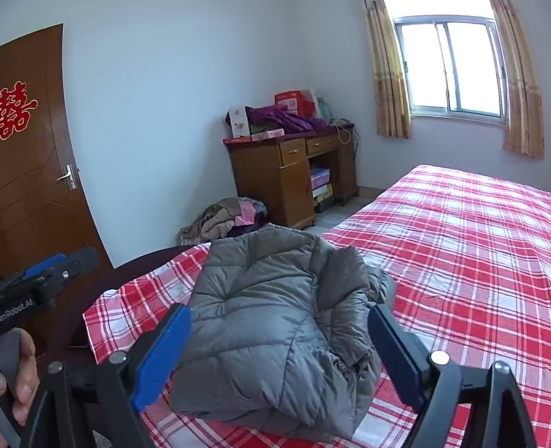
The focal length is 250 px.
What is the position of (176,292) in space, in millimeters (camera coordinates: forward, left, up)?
(507, 221, -150)

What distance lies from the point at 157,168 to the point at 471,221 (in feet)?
5.916

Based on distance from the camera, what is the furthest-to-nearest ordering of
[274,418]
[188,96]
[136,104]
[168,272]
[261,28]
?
[261,28]
[188,96]
[136,104]
[168,272]
[274,418]

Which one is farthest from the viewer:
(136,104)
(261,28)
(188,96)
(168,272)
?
(261,28)

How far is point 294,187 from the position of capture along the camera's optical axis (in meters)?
1.804

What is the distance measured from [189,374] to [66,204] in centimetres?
140.3

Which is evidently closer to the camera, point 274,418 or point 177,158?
point 274,418

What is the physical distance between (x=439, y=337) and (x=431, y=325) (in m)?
0.030

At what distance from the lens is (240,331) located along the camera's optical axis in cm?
25.2

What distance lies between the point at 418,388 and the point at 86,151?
1.765 meters

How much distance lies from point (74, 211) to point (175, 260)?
1028 millimetres

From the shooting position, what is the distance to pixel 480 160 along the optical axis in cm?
151.5

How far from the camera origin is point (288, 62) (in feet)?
7.394

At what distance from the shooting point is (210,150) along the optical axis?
187.5 centimetres

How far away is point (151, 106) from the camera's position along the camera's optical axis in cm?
146.1

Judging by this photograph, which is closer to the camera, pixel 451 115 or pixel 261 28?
pixel 451 115

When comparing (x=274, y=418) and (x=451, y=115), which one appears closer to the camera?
(x=274, y=418)

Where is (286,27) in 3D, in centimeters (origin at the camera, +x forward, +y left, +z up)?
(213.0, -12.3, 220.8)

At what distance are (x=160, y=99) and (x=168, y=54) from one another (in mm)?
403

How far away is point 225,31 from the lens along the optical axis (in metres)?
1.701

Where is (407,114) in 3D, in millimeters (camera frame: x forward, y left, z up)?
(1813, -1152, 979)

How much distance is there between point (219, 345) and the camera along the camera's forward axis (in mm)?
242

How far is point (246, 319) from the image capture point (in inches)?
10.56
